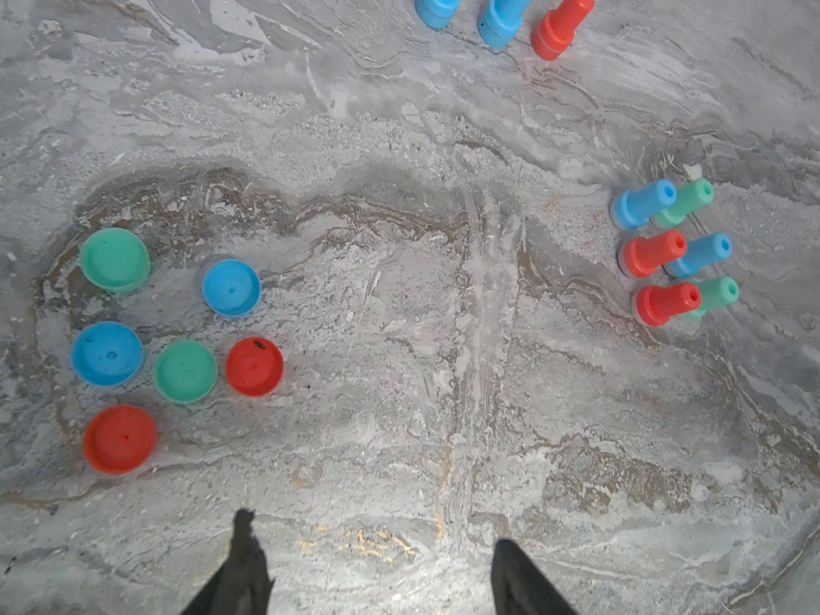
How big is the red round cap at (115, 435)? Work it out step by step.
Real size ~ 2.7 cm
Edge pixels: (96, 416), (143, 463)
Size in pixels = sqrt((143 - 96)**2 + (463 - 416)**2) = 66 px
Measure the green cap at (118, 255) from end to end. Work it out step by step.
Real size ~ 2.6 cm
Edge pixels: (102, 288), (130, 232)
Size in pixels = sqrt((130 - 102)**2 + (288 - 232)**2) = 63 px
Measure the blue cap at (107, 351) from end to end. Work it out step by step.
Real size ~ 2.6 cm
Edge pixels: (107, 322), (107, 386)
Size in pixels = 386 - 322 = 64 px
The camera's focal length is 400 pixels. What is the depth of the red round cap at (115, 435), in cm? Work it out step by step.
Distance = focal length * real size / size in pixels = 400 * 2.7 / 66 = 16.4 cm
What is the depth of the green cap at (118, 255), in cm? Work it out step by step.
Distance = focal length * real size / size in pixels = 400 * 2.6 / 63 = 16.5 cm
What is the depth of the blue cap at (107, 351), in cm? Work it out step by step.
Distance = focal length * real size / size in pixels = 400 * 2.6 / 64 = 16.2 cm
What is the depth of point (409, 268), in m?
0.231
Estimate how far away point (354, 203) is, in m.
0.226
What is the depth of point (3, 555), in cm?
15.5
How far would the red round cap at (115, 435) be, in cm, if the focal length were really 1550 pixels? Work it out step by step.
Distance = focal length * real size / size in pixels = 1550 * 2.7 / 66 = 63.4 cm
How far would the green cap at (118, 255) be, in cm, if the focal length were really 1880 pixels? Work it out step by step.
Distance = focal length * real size / size in pixels = 1880 * 2.6 / 63 = 77.6 cm
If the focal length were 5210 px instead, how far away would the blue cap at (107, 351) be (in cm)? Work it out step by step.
Distance = focal length * real size / size in pixels = 5210 * 2.6 / 64 = 211.7 cm
